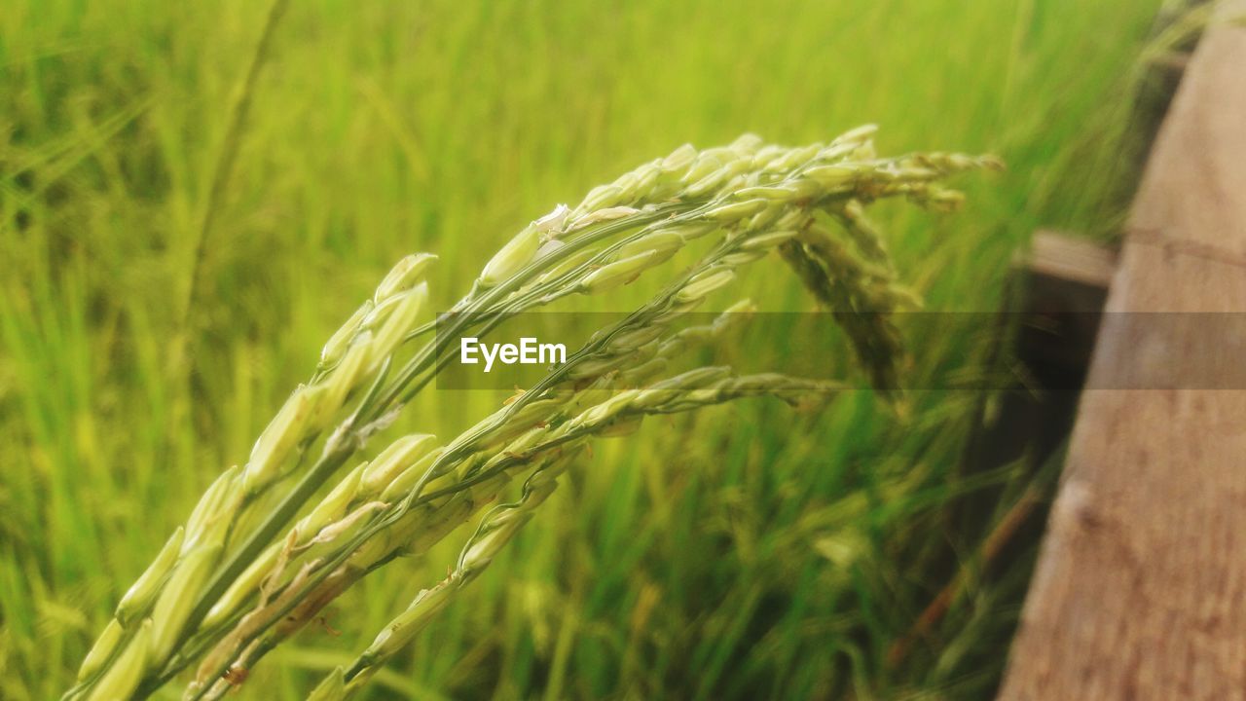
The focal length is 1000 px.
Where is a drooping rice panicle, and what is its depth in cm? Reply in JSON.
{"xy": [577, 402], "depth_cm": 17.8}
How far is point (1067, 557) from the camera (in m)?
0.252
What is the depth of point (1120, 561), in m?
0.252
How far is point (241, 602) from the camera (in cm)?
15.4
